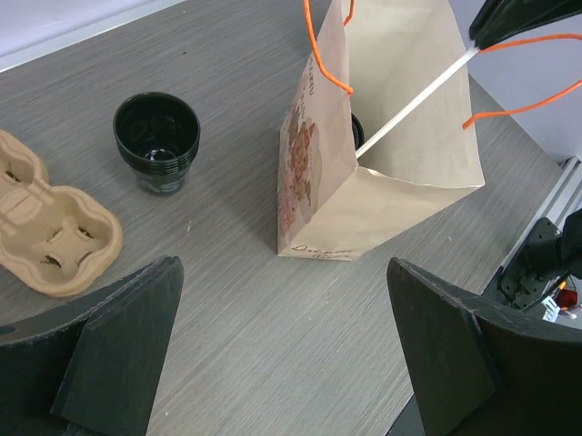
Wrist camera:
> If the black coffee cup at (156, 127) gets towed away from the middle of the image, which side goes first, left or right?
Left.
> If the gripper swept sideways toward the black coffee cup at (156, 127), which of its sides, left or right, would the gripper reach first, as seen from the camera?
Right.
